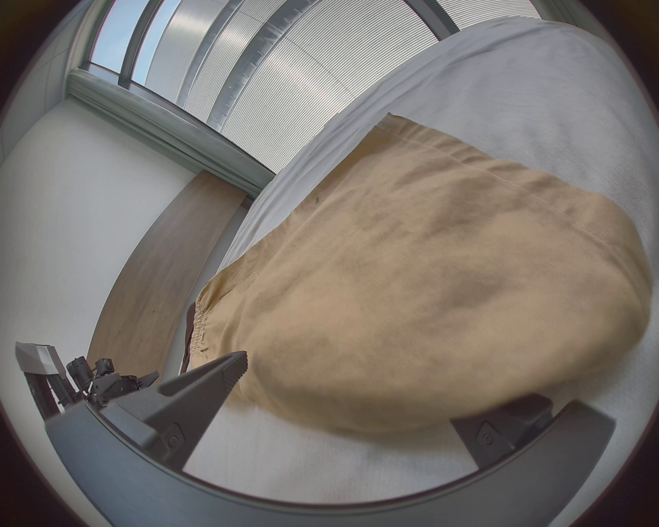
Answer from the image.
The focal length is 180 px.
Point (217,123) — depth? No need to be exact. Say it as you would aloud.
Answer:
eighty-nine centimetres
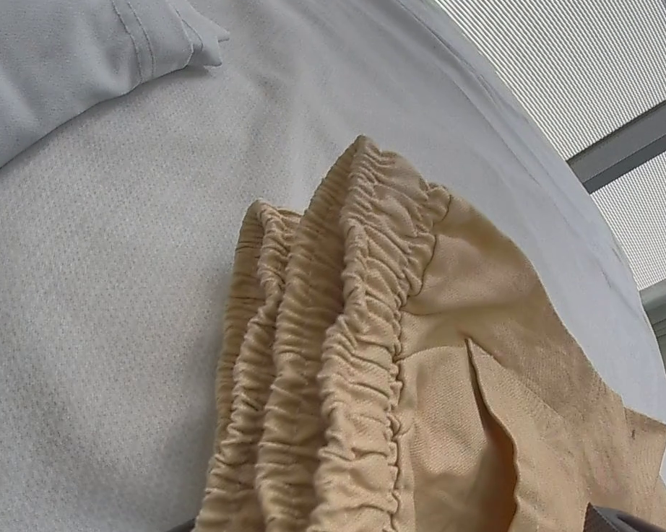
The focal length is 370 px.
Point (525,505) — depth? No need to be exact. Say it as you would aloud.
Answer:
nine centimetres
